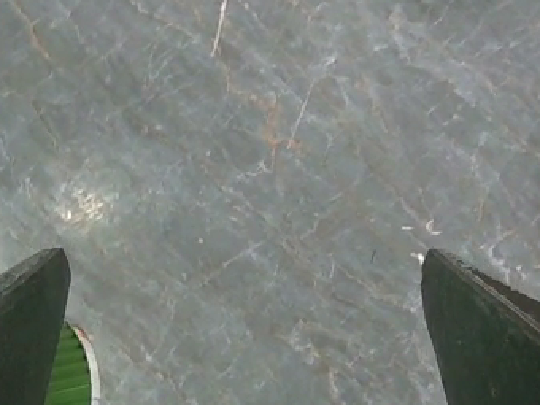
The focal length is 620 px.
Operator: depth of point (x=232, y=239)
Answer in millimetres.
Robot: About 426 mm.
Operator: please estimate depth for point (x=345, y=364)
Answer in millimetres.
Robot: Its depth is about 419 mm.
Operator: Checking: how far is point (x=485, y=229) from my camera right now (millimetres)?
Robot: Somewhere near 458 mm.
Operator: camera to point (x=119, y=70) distance pls
Answer in millimetres.
Robot: Around 441 mm.
Operator: Report the point-to-point distance between point (x=485, y=229) and point (x=232, y=239). Answer in millimetres.
Robot: Around 185 mm.
Operator: Is distance camera to point (x=250, y=327) smaller than 630 mm? Answer yes or no.
Robot: Yes
